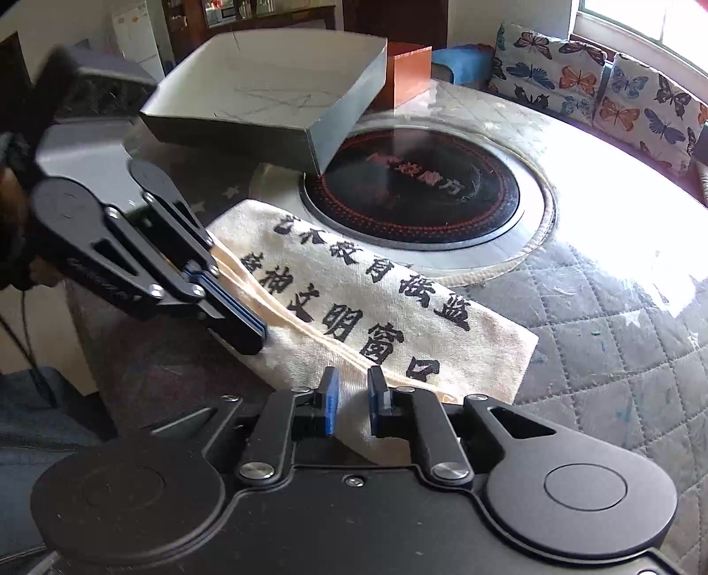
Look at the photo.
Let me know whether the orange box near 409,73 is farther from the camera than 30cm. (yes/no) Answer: Yes
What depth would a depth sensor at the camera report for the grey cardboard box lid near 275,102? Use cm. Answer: Close to 35.4cm.
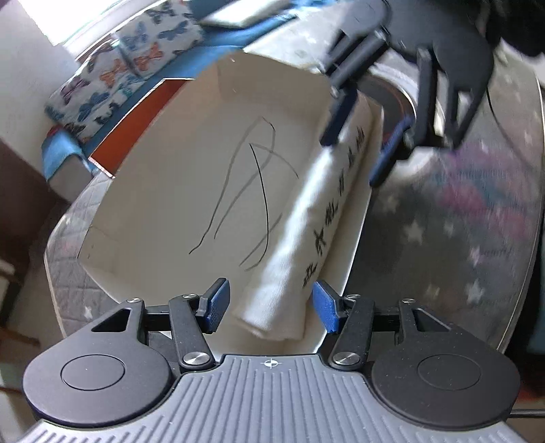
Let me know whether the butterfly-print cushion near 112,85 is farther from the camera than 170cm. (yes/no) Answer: No
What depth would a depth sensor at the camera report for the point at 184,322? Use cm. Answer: Close to 7.7cm.
